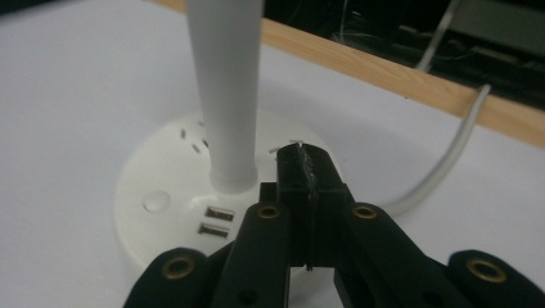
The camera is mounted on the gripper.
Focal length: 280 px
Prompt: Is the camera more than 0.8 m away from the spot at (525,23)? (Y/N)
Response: Y

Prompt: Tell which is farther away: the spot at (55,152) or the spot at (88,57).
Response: The spot at (88,57) is deeper.

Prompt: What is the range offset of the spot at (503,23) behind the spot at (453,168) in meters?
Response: 1.041 m farther.

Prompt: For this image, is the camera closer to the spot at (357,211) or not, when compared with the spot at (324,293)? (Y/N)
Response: Y

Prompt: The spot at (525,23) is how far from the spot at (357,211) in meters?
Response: About 1.648 m, straight-line.

